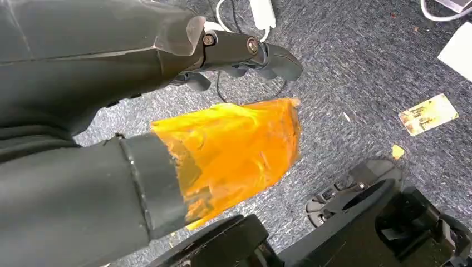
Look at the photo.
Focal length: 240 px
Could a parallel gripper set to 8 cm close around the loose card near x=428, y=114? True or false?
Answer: true
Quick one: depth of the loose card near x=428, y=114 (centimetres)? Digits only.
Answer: 48.6
